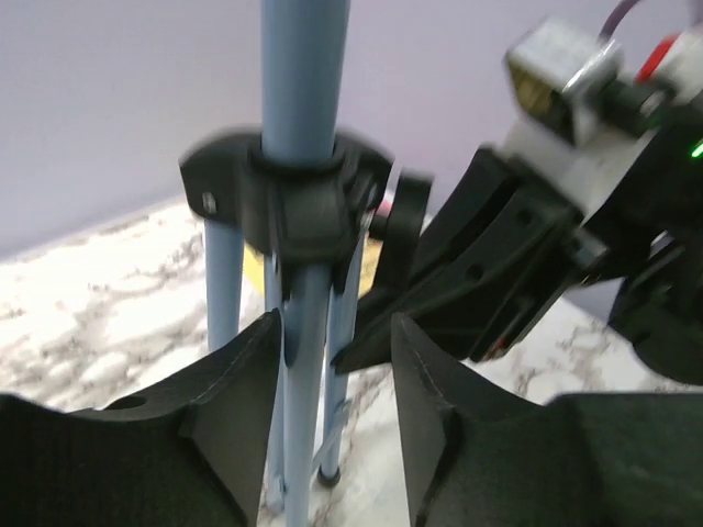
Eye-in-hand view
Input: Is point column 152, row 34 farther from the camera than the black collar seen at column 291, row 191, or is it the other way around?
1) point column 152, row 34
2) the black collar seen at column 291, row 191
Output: 1
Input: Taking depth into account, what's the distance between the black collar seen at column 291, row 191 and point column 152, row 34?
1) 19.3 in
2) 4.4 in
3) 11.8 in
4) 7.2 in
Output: 1
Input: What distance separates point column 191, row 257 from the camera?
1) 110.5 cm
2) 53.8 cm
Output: 2
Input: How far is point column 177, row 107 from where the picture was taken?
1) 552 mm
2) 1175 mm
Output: 1
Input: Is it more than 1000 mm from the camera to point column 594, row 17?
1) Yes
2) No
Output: 2
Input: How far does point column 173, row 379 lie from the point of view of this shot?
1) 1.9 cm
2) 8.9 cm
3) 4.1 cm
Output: 2
